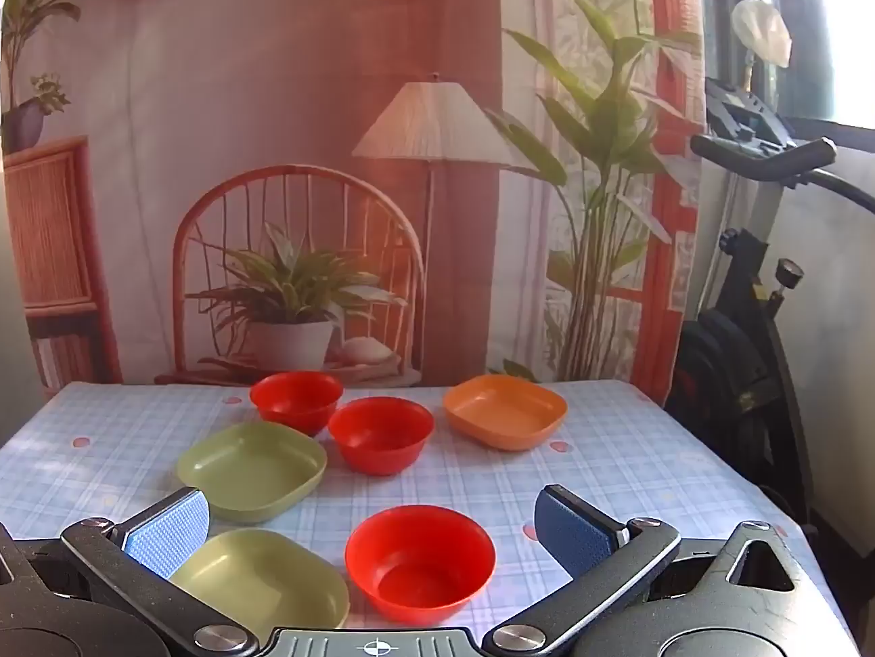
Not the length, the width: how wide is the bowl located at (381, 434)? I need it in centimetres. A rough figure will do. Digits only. 11
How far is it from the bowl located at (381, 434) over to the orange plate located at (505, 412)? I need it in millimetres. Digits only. 182
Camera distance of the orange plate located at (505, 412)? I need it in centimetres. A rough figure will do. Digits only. 67
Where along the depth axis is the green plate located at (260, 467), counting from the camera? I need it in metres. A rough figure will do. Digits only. 0.56
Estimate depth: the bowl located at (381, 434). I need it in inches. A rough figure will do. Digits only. 24
